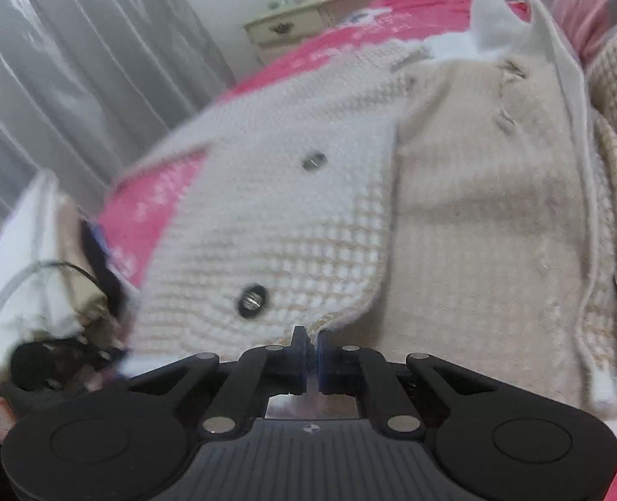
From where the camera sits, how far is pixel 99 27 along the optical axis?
87.1 centimetres

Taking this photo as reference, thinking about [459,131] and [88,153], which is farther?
[88,153]

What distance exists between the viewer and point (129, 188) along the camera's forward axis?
53.2 cm

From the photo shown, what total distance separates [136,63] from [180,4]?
373 mm

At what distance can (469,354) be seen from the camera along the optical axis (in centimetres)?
17.1

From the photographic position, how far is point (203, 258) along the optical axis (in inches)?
12.01

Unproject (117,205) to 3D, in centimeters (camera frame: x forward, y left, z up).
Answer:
(51.2, 35.2, 8.6)

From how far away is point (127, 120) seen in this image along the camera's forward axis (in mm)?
1162

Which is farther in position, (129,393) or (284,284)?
(284,284)

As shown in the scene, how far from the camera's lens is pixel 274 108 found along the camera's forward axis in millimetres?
476

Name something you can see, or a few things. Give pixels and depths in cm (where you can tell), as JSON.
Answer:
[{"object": "cream bedside cabinet", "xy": [301, 25], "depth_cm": 107.5}, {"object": "cardigan", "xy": [293, 220]}]

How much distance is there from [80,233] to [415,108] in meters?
0.489

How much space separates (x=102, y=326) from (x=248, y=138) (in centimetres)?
31.5

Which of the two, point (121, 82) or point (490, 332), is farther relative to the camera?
point (121, 82)

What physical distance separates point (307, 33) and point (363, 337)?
1.301 metres

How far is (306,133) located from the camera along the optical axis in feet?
1.295

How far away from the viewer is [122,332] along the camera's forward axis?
0.306 metres

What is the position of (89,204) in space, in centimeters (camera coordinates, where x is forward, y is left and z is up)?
(118.5, 98.3, 21.2)
